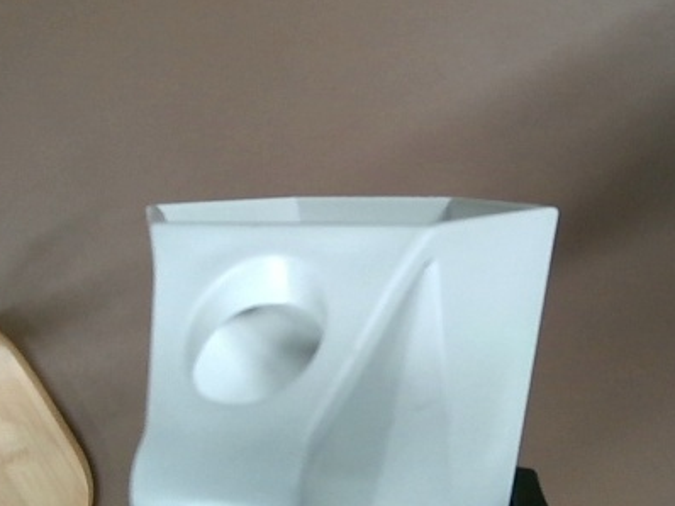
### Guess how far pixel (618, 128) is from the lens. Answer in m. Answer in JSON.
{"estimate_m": 0.524}

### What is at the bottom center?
It is a pale, hollow, angular piece with a round hole in it, probably part of the gripper or its mount.

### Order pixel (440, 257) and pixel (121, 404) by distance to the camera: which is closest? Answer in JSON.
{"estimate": "pixel (440, 257)"}

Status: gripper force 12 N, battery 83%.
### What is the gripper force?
The gripper force is 12 N.

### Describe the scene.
A pale, angular hollow piece with a round hole in its front fills the lower middle of the view. Behind it is a plain brown surface with soft shadows. Part of a light wooden item with a rounded corner shows at the lower left, and a small bit of something black is at the lower right.

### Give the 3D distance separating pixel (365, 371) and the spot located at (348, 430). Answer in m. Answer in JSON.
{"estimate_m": 0.009}

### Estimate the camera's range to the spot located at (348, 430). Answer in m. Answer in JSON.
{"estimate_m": 0.095}

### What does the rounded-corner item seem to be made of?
It seems to be made of light-colored wood, possibly bamboo.

